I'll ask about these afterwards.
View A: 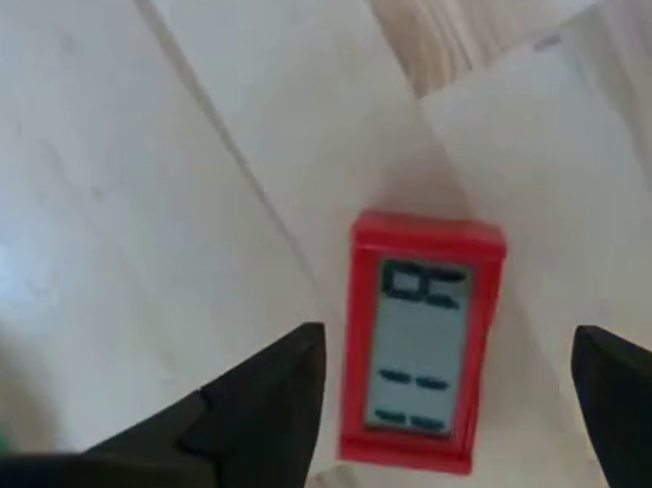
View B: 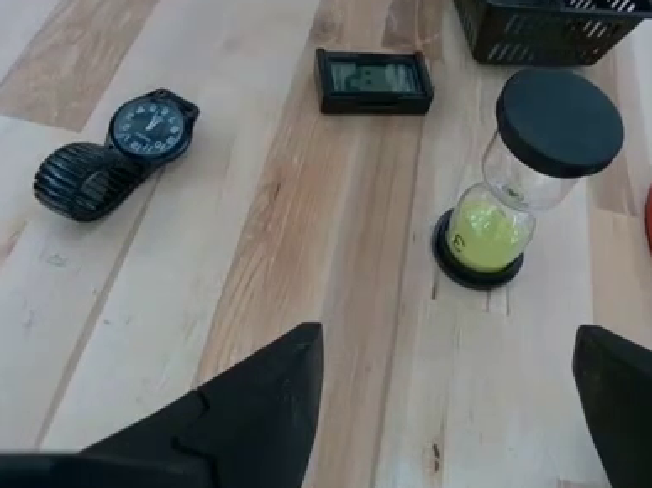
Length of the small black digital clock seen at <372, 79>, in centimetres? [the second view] My estimate is 6.2 cm.
